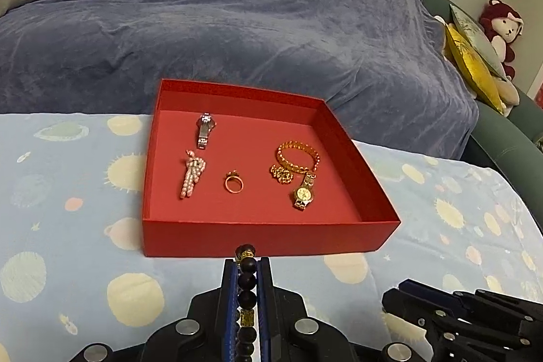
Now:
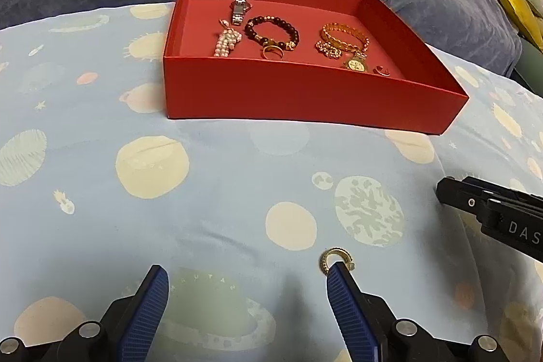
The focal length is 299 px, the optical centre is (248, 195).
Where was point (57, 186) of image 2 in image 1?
[60, 310]
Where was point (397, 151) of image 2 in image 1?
[333, 276]
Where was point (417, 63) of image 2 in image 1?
[361, 182]
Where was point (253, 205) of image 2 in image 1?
hidden
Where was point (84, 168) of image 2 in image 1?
[81, 296]
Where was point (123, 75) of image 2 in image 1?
[105, 205]
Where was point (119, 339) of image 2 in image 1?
on the gripper
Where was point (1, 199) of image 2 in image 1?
[12, 313]
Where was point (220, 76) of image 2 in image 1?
[187, 232]
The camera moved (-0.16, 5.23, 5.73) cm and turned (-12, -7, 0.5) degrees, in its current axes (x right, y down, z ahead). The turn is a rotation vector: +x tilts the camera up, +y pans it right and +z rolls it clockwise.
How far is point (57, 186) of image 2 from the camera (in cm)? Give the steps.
In image 1: (60, 310)
Lens distortion: too large to triangulate
Estimated depth ~ 15.5 cm
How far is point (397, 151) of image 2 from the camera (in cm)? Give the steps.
In image 1: (333, 276)
Lens distortion: too large to triangulate
Estimated depth ~ 21.0 cm
